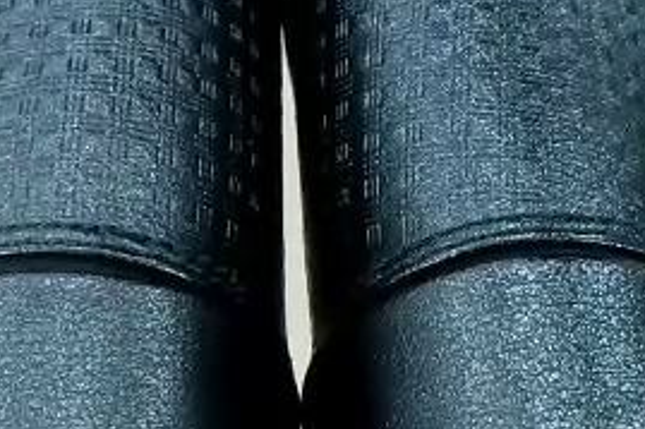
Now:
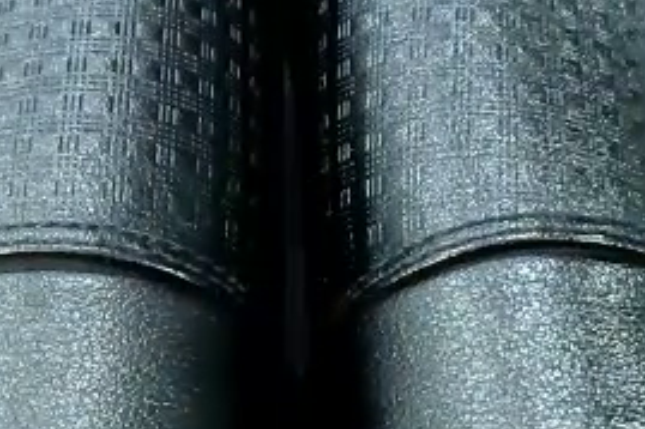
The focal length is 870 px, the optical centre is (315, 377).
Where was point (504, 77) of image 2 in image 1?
moved
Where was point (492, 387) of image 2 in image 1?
moved
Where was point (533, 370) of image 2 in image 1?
moved
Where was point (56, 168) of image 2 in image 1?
moved
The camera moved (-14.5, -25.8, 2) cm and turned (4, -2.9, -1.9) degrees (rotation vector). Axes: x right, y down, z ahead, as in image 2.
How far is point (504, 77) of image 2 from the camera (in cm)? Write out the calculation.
Same point in image 1: it moved, so can't triangulate
Estimated depth ≈ 11.0 cm
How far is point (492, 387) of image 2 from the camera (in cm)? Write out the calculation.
Same point in image 1: it moved, so can't triangulate
Estimated depth ≈ 10.4 cm
